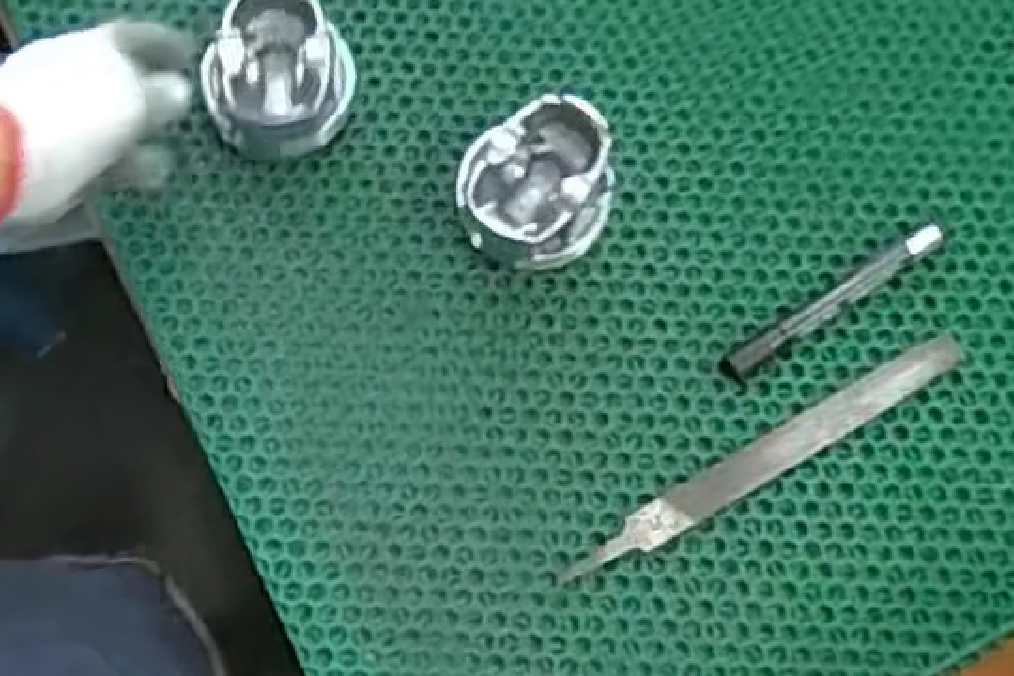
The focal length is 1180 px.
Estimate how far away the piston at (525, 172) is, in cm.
62.8
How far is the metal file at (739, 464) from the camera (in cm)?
60.0
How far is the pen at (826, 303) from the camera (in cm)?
62.0
